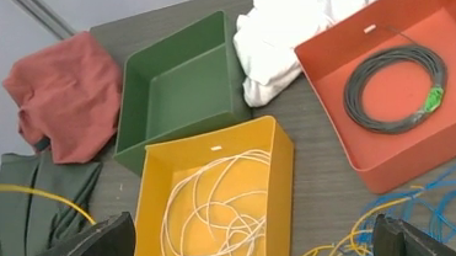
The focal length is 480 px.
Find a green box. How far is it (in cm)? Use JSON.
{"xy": [181, 88], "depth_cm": 74.1}
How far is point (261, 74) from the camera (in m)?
0.620
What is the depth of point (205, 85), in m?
0.717
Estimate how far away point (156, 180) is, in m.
0.620
